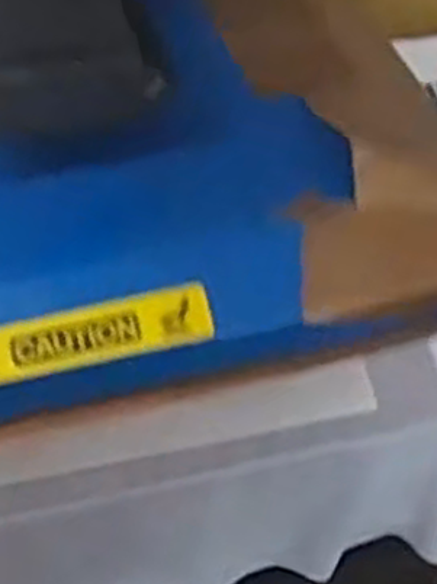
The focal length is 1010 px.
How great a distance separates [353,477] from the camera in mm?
636

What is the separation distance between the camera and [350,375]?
58.2 centimetres

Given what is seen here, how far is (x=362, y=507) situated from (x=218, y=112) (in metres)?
0.33

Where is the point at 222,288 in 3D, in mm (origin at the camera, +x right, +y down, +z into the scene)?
(1, -1, 417)

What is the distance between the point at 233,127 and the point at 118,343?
4.74 inches

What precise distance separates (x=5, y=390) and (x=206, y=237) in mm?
108

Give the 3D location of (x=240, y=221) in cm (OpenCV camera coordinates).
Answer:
(0.9, -3.0, 43.3)

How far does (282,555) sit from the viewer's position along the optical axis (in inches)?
28.34

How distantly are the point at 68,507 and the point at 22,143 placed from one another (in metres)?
0.22

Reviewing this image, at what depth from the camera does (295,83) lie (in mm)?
463

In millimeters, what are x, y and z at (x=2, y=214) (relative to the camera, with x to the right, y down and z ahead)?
(-95, -34, 437)

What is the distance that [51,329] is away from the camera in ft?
1.28

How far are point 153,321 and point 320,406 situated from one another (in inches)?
8.24

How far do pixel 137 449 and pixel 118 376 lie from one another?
149 millimetres

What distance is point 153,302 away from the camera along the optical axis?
39.9 centimetres

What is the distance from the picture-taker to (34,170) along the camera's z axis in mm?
450

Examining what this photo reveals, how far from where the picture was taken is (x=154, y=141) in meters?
0.46

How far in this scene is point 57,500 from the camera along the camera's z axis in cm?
56.2
